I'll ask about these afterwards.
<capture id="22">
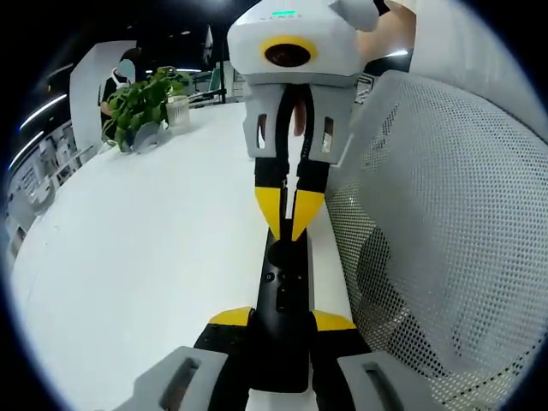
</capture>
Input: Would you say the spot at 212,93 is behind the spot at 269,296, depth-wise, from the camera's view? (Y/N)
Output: Y
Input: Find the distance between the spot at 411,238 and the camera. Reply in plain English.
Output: The depth is 11.3 centimeters.
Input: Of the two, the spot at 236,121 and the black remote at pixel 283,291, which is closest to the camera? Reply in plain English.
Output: Going with the black remote at pixel 283,291.
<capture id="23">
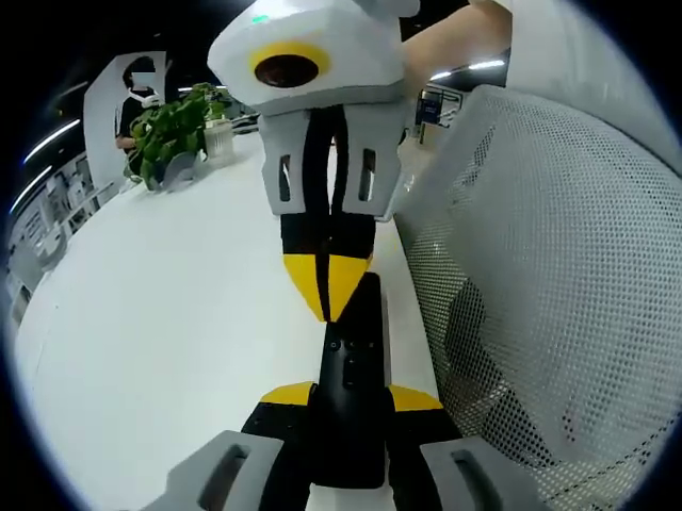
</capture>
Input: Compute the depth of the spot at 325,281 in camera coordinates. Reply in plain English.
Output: 13.3 centimeters.
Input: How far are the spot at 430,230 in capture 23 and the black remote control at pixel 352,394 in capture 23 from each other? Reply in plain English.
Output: It comes to 16.6 centimeters.
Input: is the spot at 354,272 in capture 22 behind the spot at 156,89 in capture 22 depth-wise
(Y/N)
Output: N
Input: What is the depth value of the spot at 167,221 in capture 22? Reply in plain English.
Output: Roughly 19.9 centimeters from the viewpoint.
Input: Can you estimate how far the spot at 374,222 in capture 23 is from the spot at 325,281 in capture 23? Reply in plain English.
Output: Somewhere around 4.6 centimeters.
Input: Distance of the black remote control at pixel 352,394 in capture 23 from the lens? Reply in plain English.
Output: The black remote control at pixel 352,394 in capture 23 sits about 10.6 centimeters away.
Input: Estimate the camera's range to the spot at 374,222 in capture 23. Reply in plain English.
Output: I'd estimate 11.4 centimeters.
